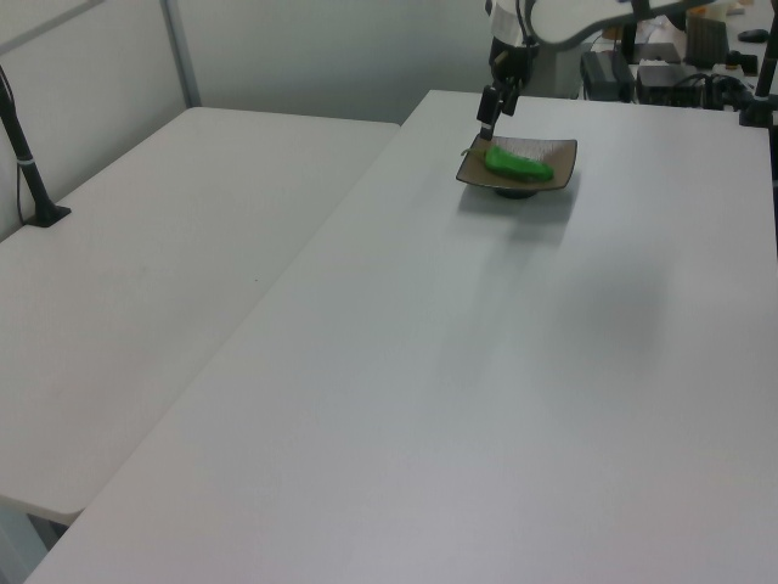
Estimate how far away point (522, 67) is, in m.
1.173
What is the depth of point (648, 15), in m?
0.940
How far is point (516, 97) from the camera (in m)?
1.293
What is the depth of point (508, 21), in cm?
111.7
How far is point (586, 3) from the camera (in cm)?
96.1
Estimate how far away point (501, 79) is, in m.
1.191
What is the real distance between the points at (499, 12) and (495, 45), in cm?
5.6
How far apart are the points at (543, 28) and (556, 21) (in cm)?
2.0
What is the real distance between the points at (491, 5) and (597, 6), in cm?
25.4
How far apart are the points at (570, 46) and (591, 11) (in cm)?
5.9
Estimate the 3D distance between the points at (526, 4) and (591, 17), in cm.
9.6
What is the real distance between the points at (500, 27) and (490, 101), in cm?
11.4
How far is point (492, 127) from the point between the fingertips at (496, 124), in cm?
5.7
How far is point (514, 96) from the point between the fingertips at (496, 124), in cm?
5.8
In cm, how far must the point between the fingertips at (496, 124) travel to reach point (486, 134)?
5.8
